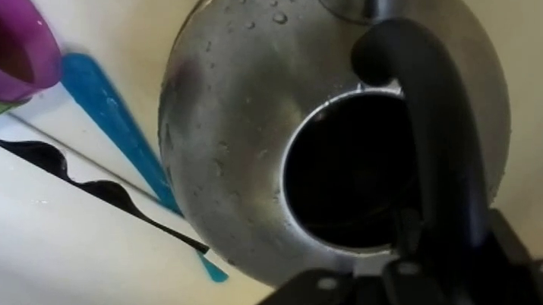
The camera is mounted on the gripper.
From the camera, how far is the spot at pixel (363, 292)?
120 millimetres
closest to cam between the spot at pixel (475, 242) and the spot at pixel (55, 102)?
the spot at pixel (475, 242)
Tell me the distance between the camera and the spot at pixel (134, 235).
375 millimetres
